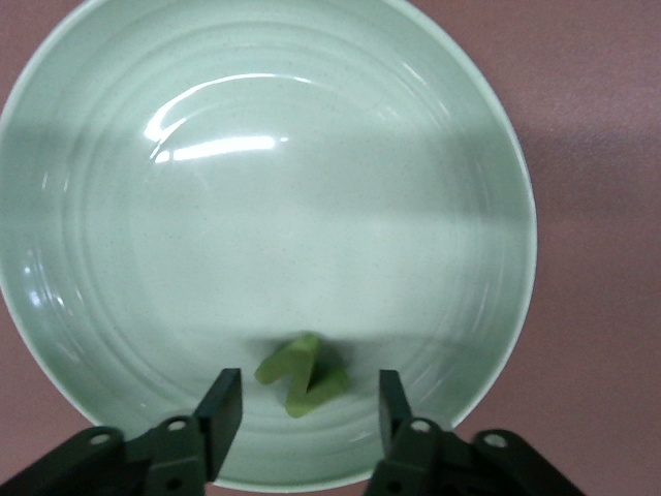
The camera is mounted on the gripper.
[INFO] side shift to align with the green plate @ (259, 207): Left 2.0cm
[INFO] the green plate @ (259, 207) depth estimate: 16.2cm
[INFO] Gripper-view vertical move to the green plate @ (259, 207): Up
